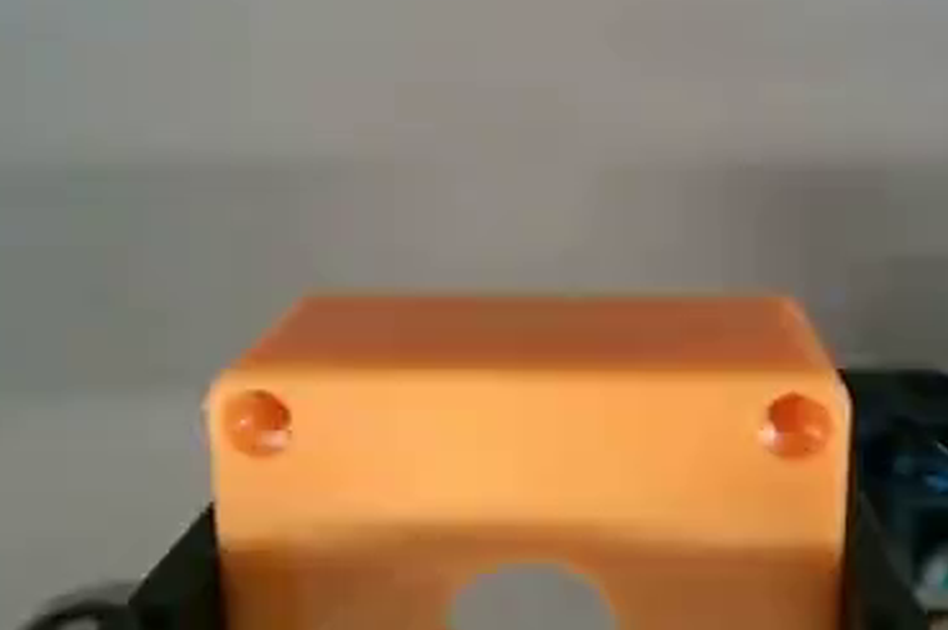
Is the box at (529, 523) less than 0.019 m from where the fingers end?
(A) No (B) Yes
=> (A)
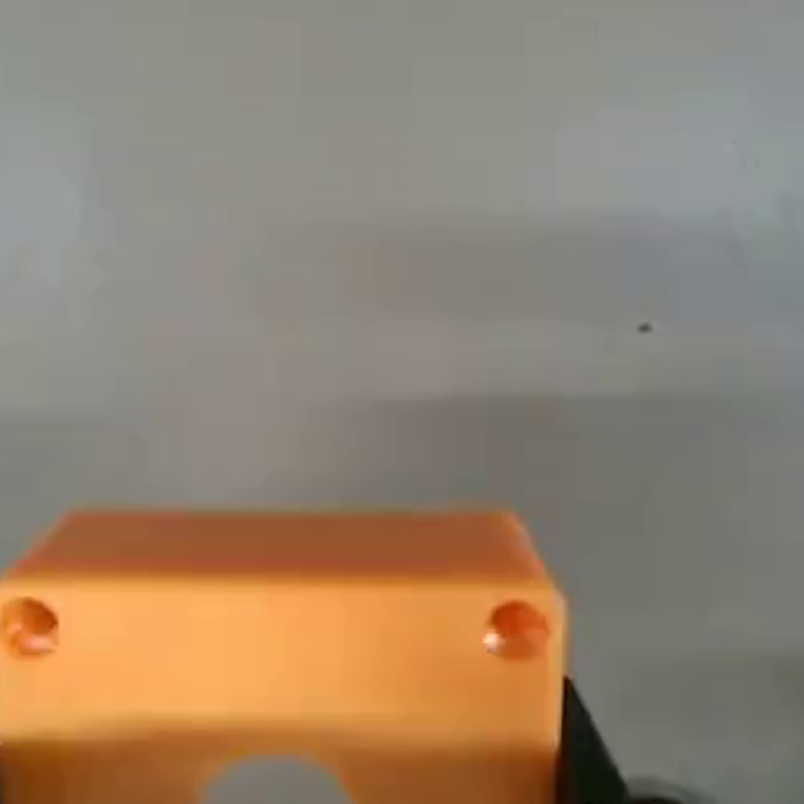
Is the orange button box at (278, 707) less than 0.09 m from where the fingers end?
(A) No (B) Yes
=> (B)
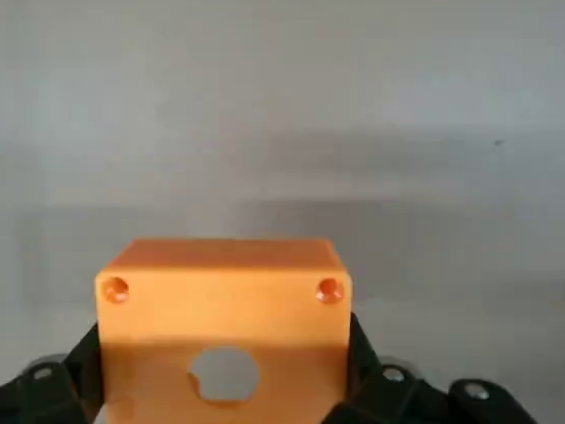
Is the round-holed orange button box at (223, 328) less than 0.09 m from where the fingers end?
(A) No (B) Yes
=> (B)
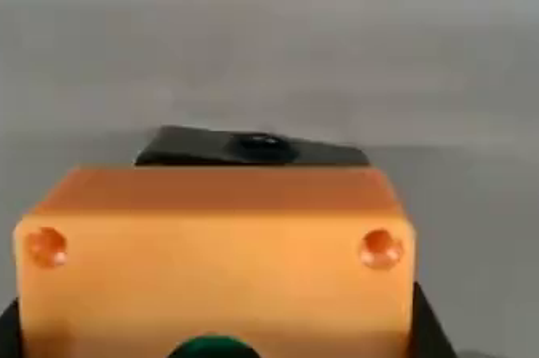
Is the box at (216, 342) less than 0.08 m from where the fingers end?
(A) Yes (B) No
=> (A)
